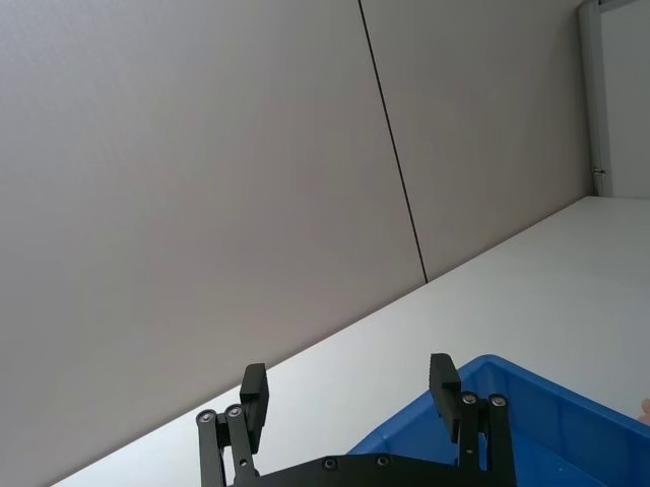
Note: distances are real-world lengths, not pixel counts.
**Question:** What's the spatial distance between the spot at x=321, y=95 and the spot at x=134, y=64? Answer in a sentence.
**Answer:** The estimated distance from the spot at x=134, y=64 to the spot at x=321, y=95 is 0.221 meters.

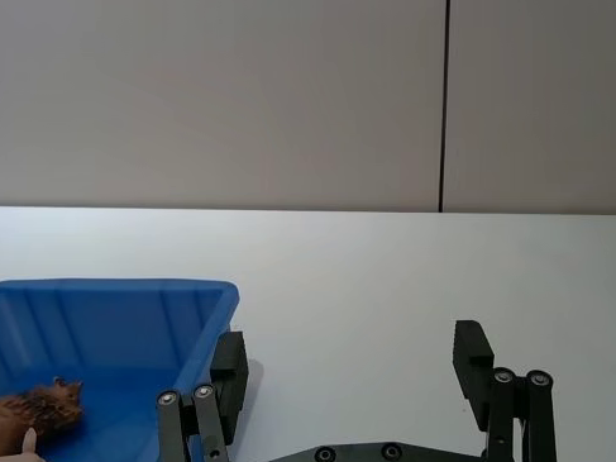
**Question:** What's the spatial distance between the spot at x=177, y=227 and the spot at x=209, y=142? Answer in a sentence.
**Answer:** The estimated distance from the spot at x=209, y=142 to the spot at x=177, y=227 is 0.103 meters.

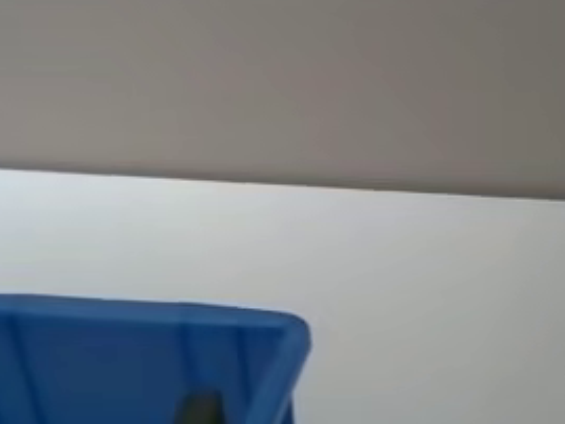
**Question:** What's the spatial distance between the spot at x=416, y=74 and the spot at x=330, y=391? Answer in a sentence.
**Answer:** The estimated distance from the spot at x=330, y=391 to the spot at x=416, y=74 is 0.235 meters.

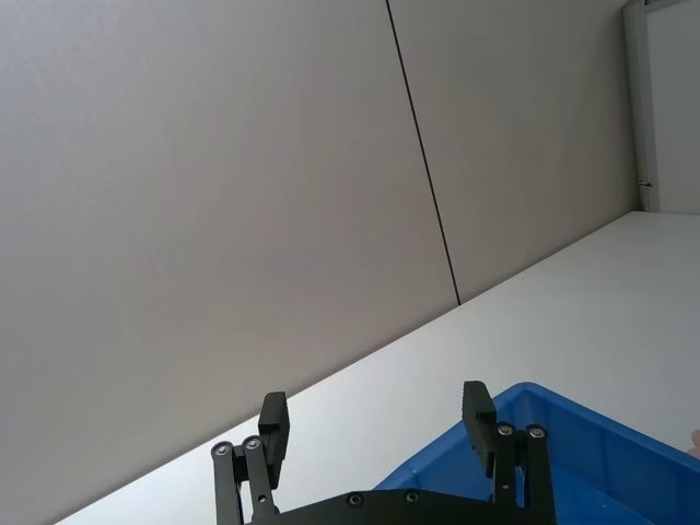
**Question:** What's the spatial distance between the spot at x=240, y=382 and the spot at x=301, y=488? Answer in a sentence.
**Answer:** The estimated distance from the spot at x=301, y=488 to the spot at x=240, y=382 is 0.157 meters.

